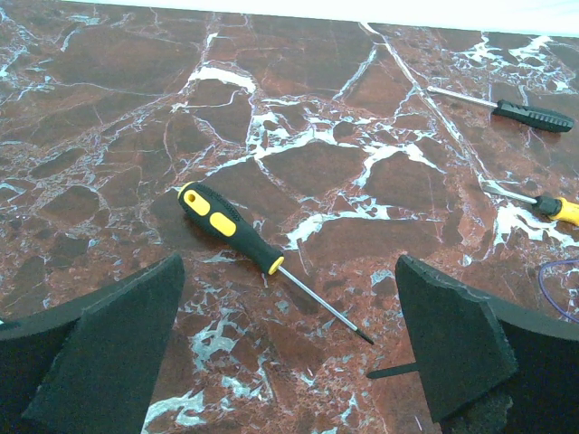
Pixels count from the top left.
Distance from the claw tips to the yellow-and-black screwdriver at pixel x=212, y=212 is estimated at 9.2 cm.
